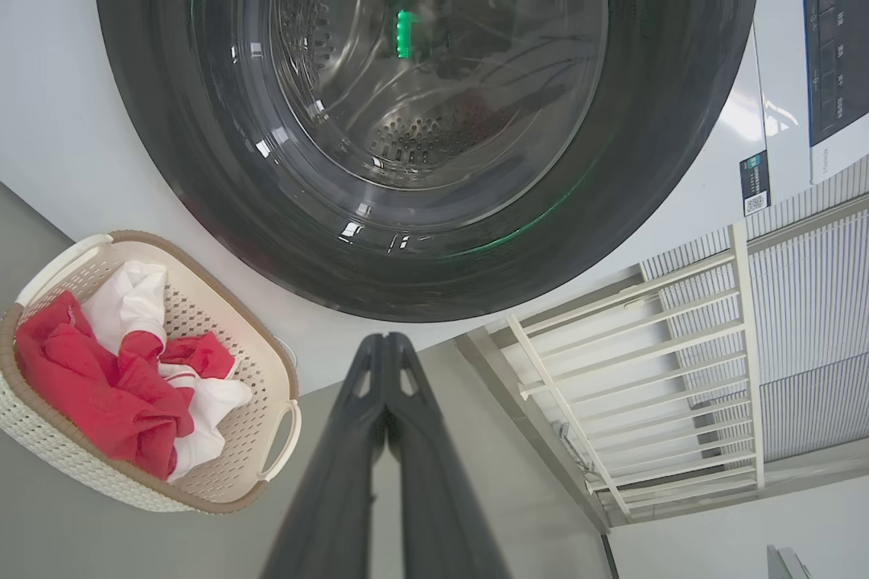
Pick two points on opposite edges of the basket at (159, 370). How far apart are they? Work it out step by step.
Actual span ~ 23.5 cm
Endpoints: (74, 479), (224, 287)
Apparent span = sqrt((224 - 74)**2 + (479 - 287)**2) = 244 px
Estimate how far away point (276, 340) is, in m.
0.511
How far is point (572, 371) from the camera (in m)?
1.759
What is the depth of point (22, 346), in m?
0.308
